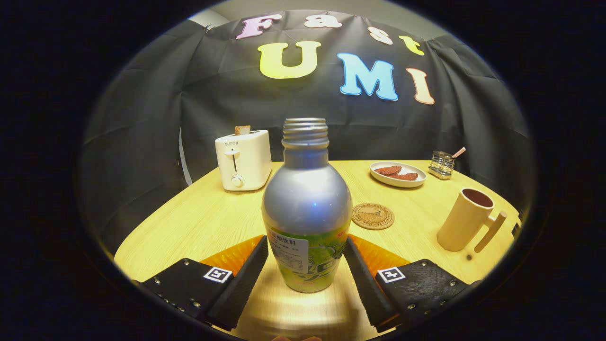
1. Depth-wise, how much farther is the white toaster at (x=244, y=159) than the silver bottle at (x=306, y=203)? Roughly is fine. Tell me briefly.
24 cm.
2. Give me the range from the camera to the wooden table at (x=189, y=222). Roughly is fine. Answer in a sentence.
The depth is 22 cm.
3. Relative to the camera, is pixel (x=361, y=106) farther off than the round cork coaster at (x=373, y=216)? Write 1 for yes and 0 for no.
1
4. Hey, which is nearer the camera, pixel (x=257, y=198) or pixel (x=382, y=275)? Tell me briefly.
pixel (x=382, y=275)
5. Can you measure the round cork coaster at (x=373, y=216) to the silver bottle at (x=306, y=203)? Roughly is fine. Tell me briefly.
Looks like 22 cm.
